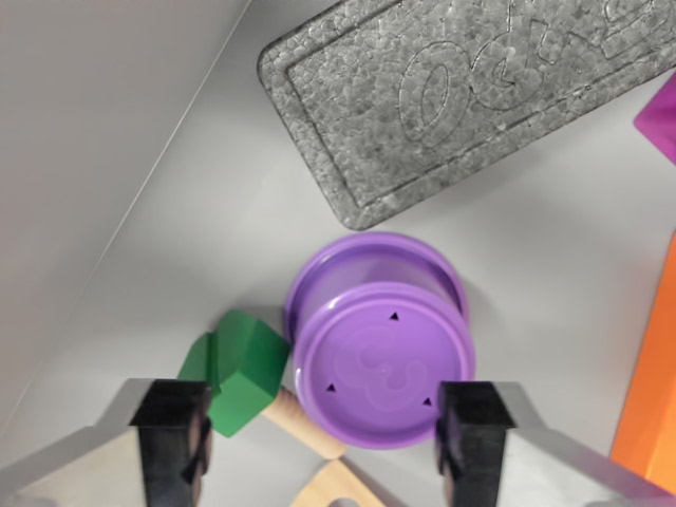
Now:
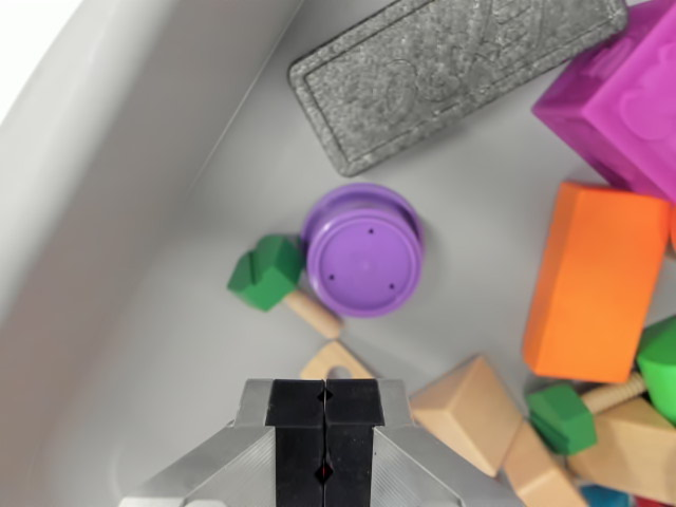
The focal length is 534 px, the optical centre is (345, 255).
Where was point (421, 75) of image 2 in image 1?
[479, 67]
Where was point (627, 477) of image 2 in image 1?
out of view
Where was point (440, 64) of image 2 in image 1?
[511, 50]
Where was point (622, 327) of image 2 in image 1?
out of view
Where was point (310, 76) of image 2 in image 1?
[294, 69]
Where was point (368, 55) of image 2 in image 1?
[390, 34]
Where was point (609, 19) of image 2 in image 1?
out of view
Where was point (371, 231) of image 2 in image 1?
[394, 317]
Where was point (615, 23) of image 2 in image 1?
out of view
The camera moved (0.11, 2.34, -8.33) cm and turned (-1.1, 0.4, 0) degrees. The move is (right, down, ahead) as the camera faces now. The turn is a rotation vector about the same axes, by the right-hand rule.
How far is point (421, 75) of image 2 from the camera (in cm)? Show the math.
Match in image 1: (479, 67)
Lens distortion: small
Corrected for the turn = (479, 67) rotated by (1.1, -0.4, 0) degrees = (476, 56)
Parallax in x = 476 − 421 = 55 px
Pixels from centre = 476 − 345 = 131 px
Depth = (focal length × move right − pixels from centre × move ahead) / parallax = (534 × 0.11 − 131 × (-8.33)) / 55 = (58.74 − (-1091.23)) / 55 = 1149.97 / 55 = 20.9 cm
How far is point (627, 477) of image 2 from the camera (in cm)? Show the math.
Match in image 1: out of view, so can't triangulate
Estimated depth ≈ 27.2 cm
